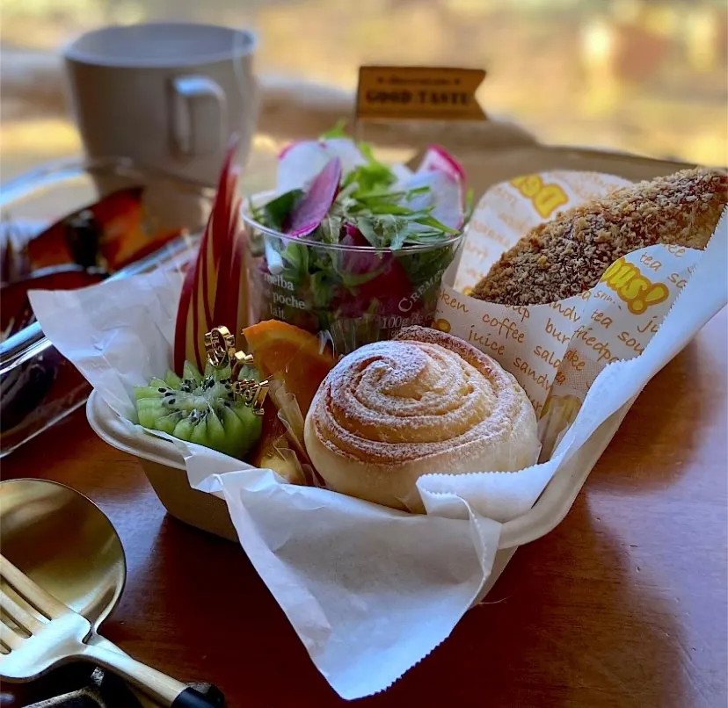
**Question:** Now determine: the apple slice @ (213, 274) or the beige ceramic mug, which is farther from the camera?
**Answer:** the beige ceramic mug

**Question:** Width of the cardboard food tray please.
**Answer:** 0.129 metres

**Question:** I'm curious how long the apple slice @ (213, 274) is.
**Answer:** 0.092 metres

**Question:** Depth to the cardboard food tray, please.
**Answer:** 0.370 metres

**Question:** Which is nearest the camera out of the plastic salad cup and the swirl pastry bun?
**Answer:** the swirl pastry bun

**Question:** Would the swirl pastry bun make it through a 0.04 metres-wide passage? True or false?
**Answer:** false

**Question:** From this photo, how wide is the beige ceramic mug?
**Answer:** 0.075 metres

